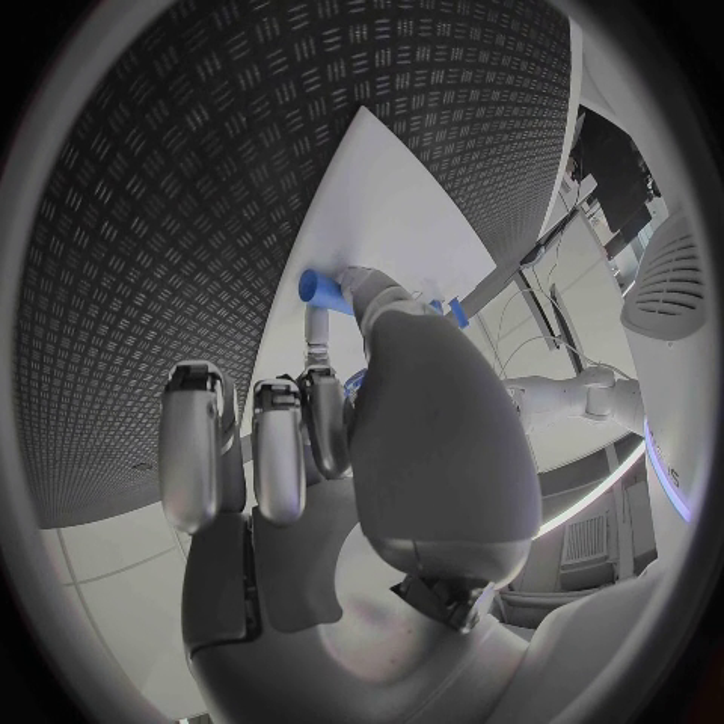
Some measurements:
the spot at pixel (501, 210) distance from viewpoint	6 inches
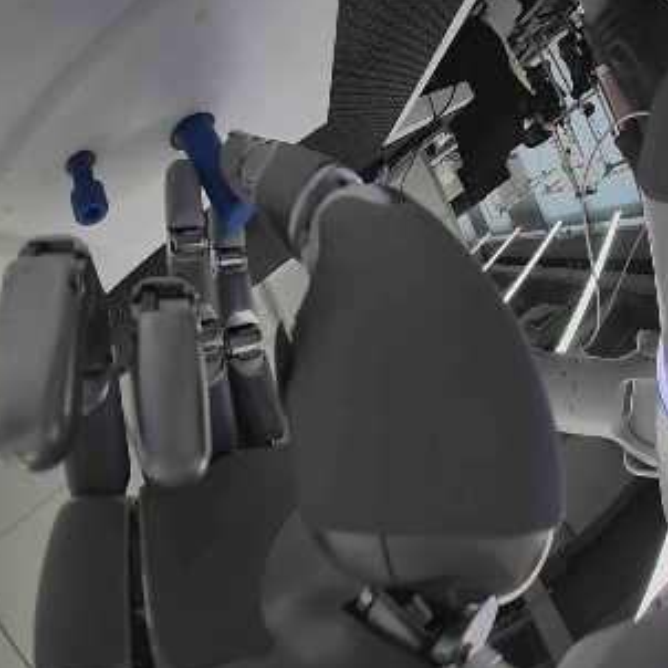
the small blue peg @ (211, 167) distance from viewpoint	4 inches
